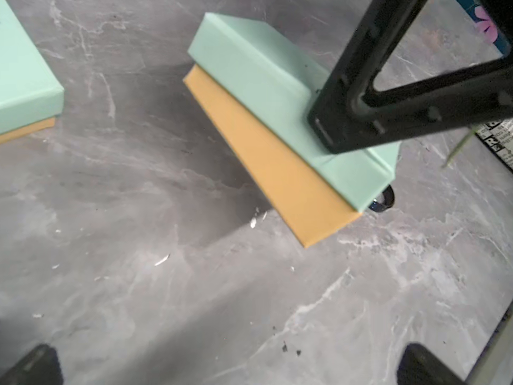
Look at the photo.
Input: fingertips—the tan underside located at x=273, y=167 distance? I need it in millimeters.
Output: About 60 mm
